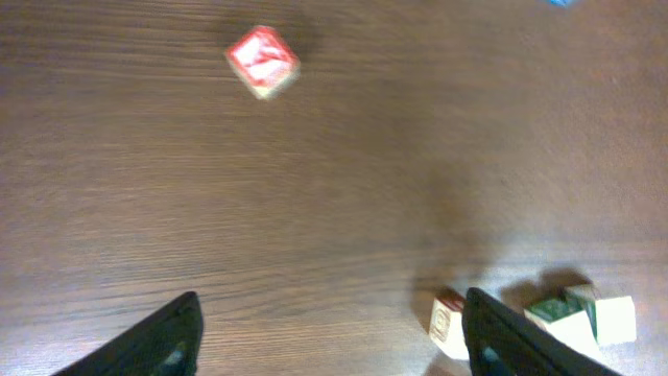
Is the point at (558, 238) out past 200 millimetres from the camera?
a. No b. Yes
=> b
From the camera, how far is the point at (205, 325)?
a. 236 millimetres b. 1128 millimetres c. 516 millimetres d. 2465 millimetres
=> a
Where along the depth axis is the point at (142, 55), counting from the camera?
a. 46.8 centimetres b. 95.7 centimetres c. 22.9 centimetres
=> c
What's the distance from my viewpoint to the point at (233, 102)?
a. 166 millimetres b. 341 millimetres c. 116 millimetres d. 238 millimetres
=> d
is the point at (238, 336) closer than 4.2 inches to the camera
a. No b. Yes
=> a
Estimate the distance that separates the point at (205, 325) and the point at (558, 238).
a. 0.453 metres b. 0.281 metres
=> b
